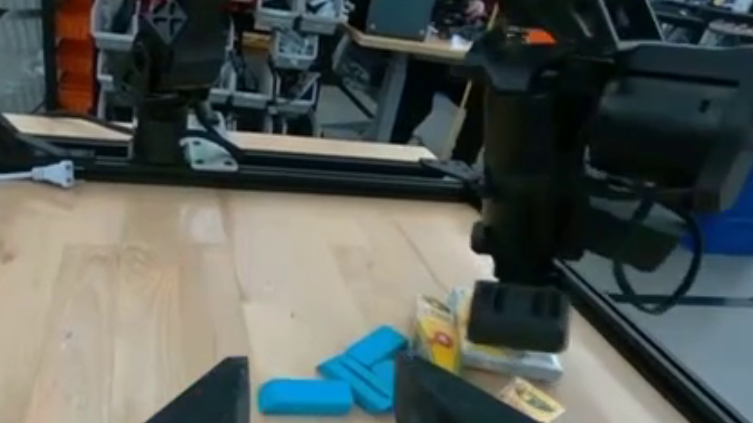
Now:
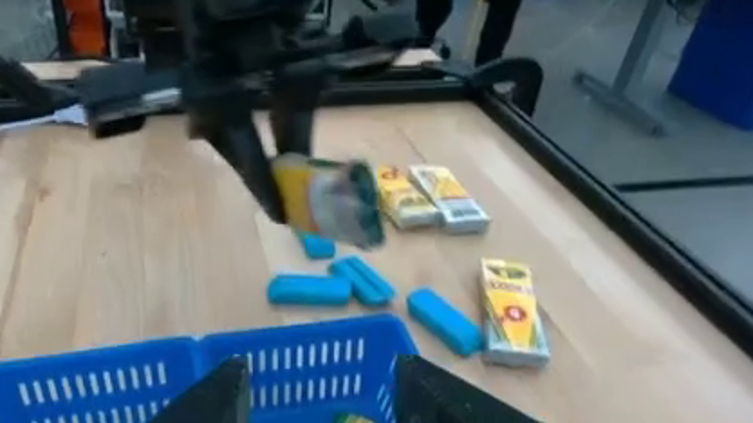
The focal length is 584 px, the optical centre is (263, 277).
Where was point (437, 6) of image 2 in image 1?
[417, 108]
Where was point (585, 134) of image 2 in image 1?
hidden
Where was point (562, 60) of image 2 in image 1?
hidden
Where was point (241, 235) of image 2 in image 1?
[226, 328]
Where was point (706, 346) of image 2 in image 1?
out of view
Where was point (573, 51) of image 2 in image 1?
hidden
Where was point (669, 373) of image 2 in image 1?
out of view
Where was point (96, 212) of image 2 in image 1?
[65, 284]
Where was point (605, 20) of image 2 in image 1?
hidden
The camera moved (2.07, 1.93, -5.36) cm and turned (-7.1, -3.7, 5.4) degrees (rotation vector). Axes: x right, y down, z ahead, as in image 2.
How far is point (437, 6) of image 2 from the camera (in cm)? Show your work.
In image 1: (417, 108)
Lens distortion: small
With the camera's turn undone = (417, 108) rotated by (7.1, 3.7, -5.4) degrees = (445, 5)
Shift in x = 445 − 437 = 8 px, too small to triangulate
Estimated depth ≈ 260.9 cm
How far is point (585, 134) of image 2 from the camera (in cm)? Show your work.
In image 1: hidden, so can't triangulate
Estimated depth ≈ 266.2 cm
